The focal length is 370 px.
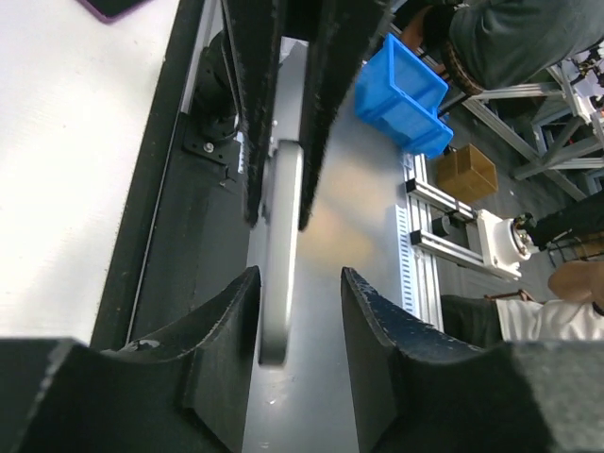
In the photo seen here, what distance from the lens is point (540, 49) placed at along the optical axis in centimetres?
162.5

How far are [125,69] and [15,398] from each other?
0.56 metres

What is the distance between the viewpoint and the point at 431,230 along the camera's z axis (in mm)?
857

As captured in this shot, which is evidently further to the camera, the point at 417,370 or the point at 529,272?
the point at 529,272

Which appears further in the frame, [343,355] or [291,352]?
[343,355]

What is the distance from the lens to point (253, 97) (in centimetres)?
11.5

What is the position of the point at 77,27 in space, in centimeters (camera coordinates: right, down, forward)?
(-29.0, -26.2, 46.9)

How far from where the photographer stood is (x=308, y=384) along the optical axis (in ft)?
1.72

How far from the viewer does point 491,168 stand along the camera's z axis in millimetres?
2652

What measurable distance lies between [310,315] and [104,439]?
1.747 feet

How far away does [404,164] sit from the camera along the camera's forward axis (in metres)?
0.87

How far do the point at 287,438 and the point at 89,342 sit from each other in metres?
0.27

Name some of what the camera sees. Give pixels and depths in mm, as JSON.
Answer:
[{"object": "phone", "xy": [280, 217], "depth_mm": 110}]

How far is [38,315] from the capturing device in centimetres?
35.7

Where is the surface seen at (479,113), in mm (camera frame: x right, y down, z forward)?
(1597, -1079, 3340)

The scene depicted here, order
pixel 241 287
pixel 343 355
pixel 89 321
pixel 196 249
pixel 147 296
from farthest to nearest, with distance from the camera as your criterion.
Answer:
pixel 343 355 > pixel 196 249 > pixel 147 296 > pixel 89 321 > pixel 241 287

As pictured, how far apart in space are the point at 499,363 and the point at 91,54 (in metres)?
0.58

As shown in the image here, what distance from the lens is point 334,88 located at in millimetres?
116
